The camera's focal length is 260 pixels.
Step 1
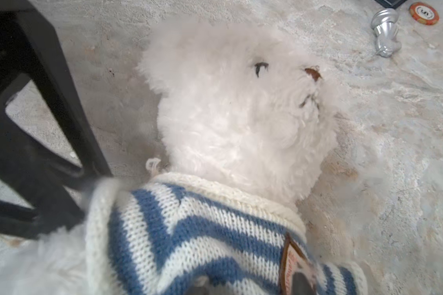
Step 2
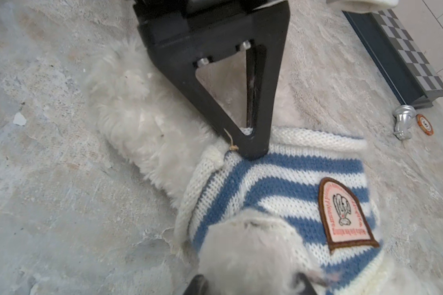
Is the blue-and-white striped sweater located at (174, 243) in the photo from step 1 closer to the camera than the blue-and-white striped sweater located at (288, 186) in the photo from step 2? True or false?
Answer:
true
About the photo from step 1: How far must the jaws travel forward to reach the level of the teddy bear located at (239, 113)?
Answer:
2.9 inches
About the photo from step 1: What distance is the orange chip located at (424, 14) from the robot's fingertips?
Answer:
16.5 inches
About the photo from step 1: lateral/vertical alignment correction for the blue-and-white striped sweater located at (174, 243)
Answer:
left by 1.0 inches, up by 0.4 inches
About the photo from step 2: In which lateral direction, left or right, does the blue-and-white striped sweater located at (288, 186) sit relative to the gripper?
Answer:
right
